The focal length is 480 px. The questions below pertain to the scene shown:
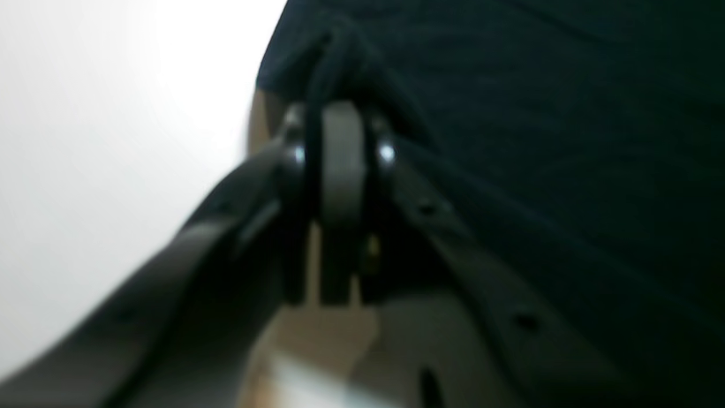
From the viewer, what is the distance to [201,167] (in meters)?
0.188

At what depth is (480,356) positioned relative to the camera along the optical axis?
64mm

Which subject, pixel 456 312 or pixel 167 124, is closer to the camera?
pixel 456 312

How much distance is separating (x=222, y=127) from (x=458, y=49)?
0.372 ft

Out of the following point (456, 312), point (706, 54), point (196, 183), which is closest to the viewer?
point (456, 312)

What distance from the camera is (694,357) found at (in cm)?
22.3

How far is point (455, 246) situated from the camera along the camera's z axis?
78mm

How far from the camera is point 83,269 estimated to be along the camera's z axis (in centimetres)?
17.2

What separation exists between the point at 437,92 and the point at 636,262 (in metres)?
0.116

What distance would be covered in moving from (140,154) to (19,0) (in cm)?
8.4

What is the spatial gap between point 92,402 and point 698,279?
10.06 inches

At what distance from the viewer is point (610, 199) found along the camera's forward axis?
0.741 ft

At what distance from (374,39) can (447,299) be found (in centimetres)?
16.1

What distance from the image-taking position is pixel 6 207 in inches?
6.63

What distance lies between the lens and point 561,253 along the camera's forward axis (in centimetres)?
21.5

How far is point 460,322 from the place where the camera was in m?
0.070

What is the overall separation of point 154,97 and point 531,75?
6.70 inches

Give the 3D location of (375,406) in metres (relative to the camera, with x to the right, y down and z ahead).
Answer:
(0.004, 0.074, 0.185)

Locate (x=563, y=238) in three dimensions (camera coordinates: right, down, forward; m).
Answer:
(0.086, 0.014, 0.217)

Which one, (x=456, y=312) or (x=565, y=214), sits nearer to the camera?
(x=456, y=312)

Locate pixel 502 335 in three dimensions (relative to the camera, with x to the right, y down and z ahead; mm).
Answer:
(17, 16, 62)

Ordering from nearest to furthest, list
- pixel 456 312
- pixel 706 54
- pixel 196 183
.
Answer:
pixel 456 312 < pixel 196 183 < pixel 706 54

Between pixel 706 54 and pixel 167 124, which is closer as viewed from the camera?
pixel 167 124
